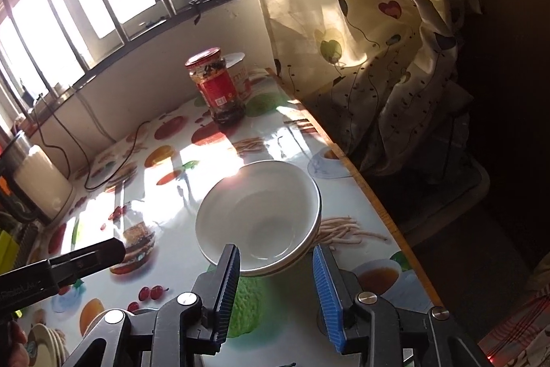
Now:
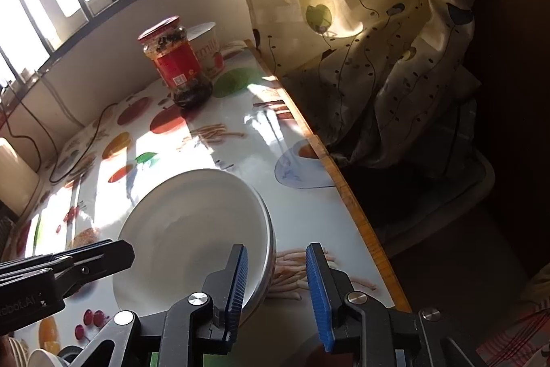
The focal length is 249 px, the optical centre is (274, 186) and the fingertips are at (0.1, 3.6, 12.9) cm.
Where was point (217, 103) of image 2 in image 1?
[250, 121]
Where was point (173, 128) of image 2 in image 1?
[214, 141]
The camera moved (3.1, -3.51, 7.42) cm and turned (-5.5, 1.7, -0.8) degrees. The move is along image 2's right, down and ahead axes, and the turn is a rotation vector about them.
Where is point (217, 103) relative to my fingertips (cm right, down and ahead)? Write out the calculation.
In image 1: (250, 121)
Lens distortion: too large to triangulate
Depth by eye ≈ 32.6 cm
Right of the camera ≈ -7.9 cm
Down from the camera ≈ -11.5 cm
Offset = (right, down, depth) - fingertips = (-7.9, -11.5, 32.6) - (0.1, 3.6, 12.9) = (-8.0, -15.1, 19.7) cm
If I closed now, would that point be between the fingertips? no
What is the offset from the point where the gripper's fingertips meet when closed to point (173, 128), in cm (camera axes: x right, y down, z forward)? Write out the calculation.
In image 1: (214, 141)
Lens distortion: too large to triangulate
Depth by eye ≈ 32.3 cm
Right of the camera ≈ -14.1 cm
Down from the camera ≈ -8.2 cm
Offset = (right, down, depth) - fingertips = (-14.1, -8.2, 32.3) - (0.1, 3.6, 12.9) = (-14.2, -11.8, 19.4) cm
If I closed now, would that point be between the fingertips? no
